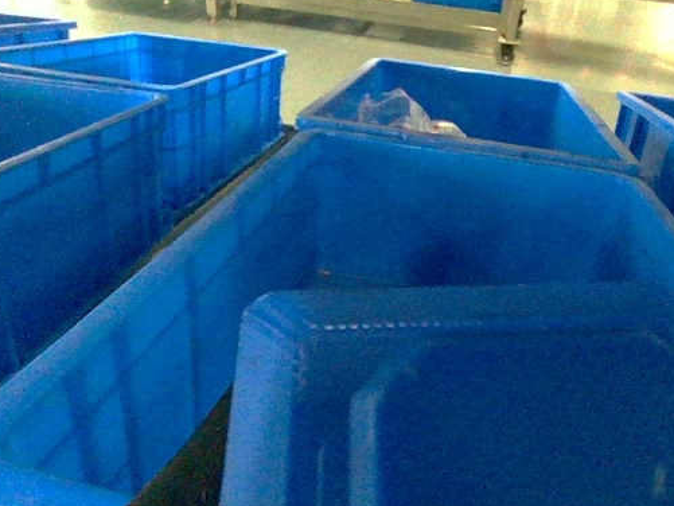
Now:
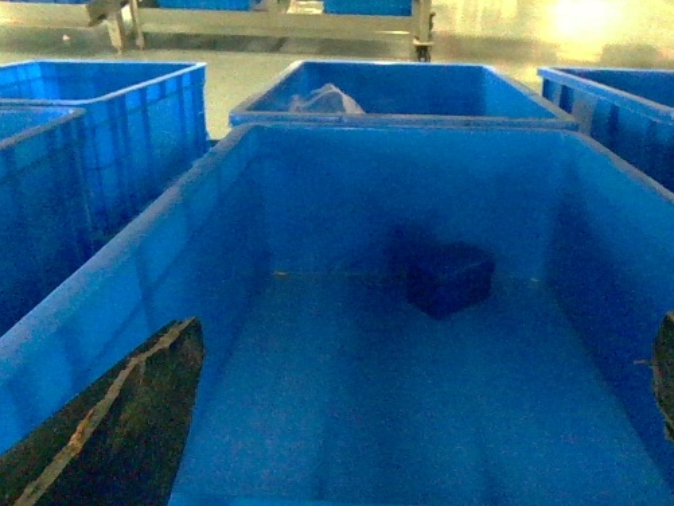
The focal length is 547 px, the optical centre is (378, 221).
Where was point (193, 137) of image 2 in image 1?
[265, 121]
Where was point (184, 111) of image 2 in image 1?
[261, 96]
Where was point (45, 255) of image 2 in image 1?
[117, 227]
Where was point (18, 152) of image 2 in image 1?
[104, 135]
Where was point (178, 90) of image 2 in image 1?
[257, 77]
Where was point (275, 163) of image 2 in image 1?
[333, 169]
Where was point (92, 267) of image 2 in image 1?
[146, 274]
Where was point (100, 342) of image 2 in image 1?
[144, 343]
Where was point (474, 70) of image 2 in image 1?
[550, 87]
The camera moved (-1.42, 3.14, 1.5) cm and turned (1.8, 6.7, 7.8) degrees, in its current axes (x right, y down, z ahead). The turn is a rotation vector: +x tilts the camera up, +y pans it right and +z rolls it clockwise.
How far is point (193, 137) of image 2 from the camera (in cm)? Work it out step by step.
Same point in image 1: (265, 121)
Lens distortion: small
With the camera's turn undone = (265, 121) rotated by (-1.8, -6.7, -7.8) degrees = (185, 157)
Disparity in y = 157 - 137 = 20 px
Pixels from centre = 157 - 221 = -64 px
Depth = (focal length * move down - pixels from centre * move ahead) / disparity = (547 * 3.14 - (-64) * 1.5) / 20 = (1717.58 - (-96)) / 20 = 1813.58 / 20 = 90.7 cm
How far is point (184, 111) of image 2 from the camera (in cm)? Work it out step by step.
Same point in image 1: (261, 96)
Lens distortion: small
With the camera's turn undone = (261, 96) rotated by (-1.8, -6.7, -7.8) degrees = (178, 132)
Disparity in y = 132 - 111 = 21 px
Pixels from centre = 132 - 221 = -89 px
Depth = (focal length * move down - pixels from centre * move ahead) / disparity = (547 * 3.14 - (-89) * 1.5) / 21 = (1717.58 - (-133.5)) / 21 = 1851.08 / 21 = 88.1 cm
